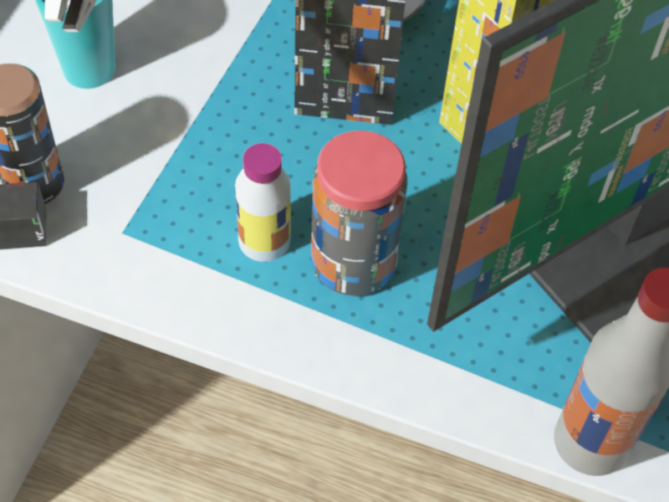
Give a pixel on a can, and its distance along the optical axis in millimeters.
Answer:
[27,133], 992 millimeters

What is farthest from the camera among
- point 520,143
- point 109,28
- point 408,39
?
point 408,39

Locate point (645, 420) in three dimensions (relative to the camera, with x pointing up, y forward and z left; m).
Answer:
(-0.120, 0.885, -0.220)

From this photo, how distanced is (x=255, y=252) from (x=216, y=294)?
4.8 cm

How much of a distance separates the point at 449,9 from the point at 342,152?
0.334 m

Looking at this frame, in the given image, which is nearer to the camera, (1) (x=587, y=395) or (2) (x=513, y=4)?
(1) (x=587, y=395)

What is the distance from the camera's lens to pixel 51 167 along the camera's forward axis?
3.432ft

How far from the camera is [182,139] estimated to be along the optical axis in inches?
44.12

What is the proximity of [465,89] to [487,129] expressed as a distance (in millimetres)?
359

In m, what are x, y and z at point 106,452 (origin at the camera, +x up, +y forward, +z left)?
(-0.296, 1.835, 0.335)

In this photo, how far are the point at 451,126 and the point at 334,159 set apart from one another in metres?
0.218

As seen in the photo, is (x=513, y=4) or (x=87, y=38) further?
(x=87, y=38)

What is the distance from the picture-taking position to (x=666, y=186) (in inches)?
38.69

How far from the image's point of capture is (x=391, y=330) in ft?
3.352

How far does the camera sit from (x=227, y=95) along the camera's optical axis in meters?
1.149

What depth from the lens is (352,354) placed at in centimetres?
100.9

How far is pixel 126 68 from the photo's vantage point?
1164 millimetres

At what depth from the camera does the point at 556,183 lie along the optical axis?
842mm
